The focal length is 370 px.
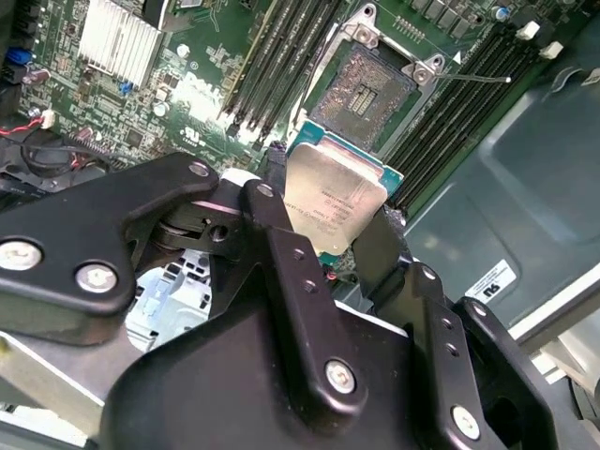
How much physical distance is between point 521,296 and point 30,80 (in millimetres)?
338

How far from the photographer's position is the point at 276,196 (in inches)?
4.33

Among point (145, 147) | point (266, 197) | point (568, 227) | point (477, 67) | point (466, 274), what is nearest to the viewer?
point (266, 197)

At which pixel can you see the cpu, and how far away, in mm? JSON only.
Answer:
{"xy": [337, 191], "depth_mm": 146}

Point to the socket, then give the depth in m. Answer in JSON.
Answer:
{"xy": [378, 82], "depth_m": 0.251}

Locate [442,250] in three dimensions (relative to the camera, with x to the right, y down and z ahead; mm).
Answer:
(99, 19, 254)

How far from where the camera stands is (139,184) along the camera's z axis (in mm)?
87

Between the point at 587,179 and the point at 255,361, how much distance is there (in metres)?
0.192

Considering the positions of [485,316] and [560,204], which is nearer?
[485,316]

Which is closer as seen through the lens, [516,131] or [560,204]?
[560,204]

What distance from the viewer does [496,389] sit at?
9.4 centimetres

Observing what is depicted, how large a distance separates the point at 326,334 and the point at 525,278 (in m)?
0.157

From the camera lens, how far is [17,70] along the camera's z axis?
0.833 ft

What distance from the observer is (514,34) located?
225mm

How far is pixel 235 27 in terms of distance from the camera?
0.241 meters

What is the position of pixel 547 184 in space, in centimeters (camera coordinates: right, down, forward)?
(13.5, -2.1, 20.1)

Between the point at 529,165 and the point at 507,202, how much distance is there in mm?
26

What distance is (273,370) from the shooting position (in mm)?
65

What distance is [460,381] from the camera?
0.249ft
